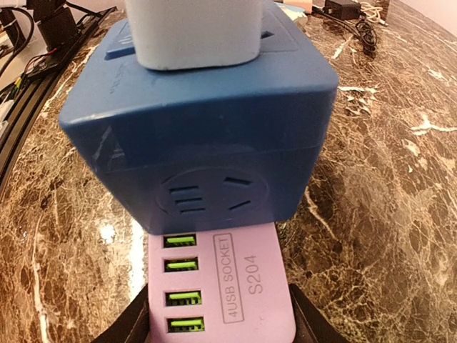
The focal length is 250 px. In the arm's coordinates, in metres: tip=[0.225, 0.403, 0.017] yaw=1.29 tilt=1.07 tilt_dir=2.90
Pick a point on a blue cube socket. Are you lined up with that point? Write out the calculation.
Blue cube socket: pixel (201, 136)
Spot straight below the gripper: (222, 296)
Error right in the image ≈ 0.000 m
Error up in the image ≈ 0.029 m
Image right, in the arm's axes = (cos(yaw), sin(yaw)) = (cos(1.29), sin(1.29)) = (0.277, 0.961)
Image up, in the arm's axes = (-sin(yaw), cos(yaw)) = (-0.961, 0.277)
Move = error right × image right + error up × image up = 0.000 × (0.277, 0.961) + 0.029 × (-0.961, 0.277) = (-0.028, 0.008) m
Target = tip + move = (0.225, 0.403) + (-0.028, 0.008) = (0.197, 0.411) m
Distance to move = √((-0.028)² + 0.008²) = 0.029 m
Lined up (within 0.02 m)? 0.029 ≥ 0.02, so no
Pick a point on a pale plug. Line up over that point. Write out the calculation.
Pale plug: pixel (193, 29)
Spot straight below the gripper: (222, 296)
Error right in the image ≈ 0.001 m
Error up in the image ≈ 0.044 m
Image right, in the arm's axes = (cos(yaw), sin(yaw)) = (cos(1.29), sin(1.29)) = (0.277, 0.961)
Image up, in the arm's axes = (-sin(yaw), cos(yaw)) = (-0.961, 0.277)
Move = error right × image right + error up × image up = 0.001 × (0.277, 0.961) + 0.044 × (-0.961, 0.277) = (-0.042, 0.013) m
Target = tip + move = (0.225, 0.403) + (-0.042, 0.013) = (0.183, 0.416) m
Distance to move = √((-0.042)² + 0.013²) = 0.044 m
Already lined up (within 0.02 m)? 0.044 ≥ 0.02, so no
